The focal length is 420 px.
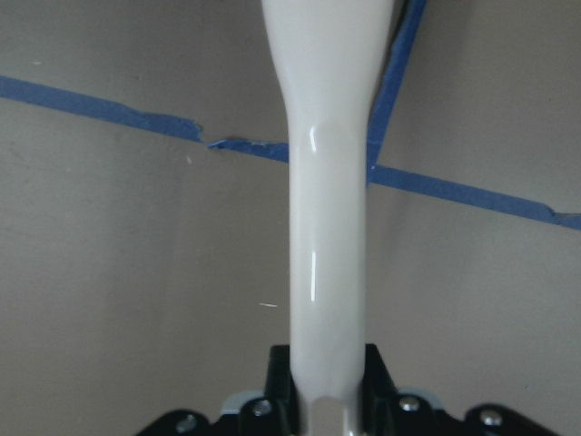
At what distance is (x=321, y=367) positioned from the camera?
0.409 feet

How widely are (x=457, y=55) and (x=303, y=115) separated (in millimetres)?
115

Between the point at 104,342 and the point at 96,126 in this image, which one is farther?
the point at 104,342

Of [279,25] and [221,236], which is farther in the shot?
[221,236]

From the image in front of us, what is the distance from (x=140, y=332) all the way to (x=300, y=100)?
0.624 ft

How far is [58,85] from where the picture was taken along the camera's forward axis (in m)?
0.195

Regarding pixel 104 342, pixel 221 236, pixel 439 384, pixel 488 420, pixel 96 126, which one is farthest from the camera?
pixel 439 384

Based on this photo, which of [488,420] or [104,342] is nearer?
[488,420]

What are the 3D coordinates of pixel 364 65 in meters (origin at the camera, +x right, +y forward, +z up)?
(0.019, 0.116, 0.041)

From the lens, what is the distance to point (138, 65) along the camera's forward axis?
19.3 cm

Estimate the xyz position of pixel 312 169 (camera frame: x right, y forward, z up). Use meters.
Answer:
(0.005, 0.119, 0.013)

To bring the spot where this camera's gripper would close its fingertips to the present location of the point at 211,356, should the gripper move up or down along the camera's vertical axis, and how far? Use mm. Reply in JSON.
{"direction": "down", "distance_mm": 26}

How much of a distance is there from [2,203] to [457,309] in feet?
0.844

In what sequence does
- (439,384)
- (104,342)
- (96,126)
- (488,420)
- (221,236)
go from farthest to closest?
(439,384), (104,342), (221,236), (96,126), (488,420)

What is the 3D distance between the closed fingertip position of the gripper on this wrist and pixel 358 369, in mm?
35

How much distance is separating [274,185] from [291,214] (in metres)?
0.094

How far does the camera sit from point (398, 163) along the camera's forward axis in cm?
21.3

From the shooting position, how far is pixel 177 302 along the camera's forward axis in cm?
24.1

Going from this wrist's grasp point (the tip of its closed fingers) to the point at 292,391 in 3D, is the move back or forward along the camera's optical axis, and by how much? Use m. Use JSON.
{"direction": "back", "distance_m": 0.031}

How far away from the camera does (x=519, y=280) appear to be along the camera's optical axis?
0.243 m

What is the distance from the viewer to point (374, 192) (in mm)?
218

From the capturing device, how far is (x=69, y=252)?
227mm

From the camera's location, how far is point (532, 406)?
281 mm

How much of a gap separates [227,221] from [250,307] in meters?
0.055

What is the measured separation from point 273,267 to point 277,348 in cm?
8.4

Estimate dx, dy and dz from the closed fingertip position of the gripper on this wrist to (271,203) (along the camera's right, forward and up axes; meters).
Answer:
(-0.023, 0.061, 0.066)

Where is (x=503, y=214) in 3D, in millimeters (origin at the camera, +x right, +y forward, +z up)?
(112, 227, 0)
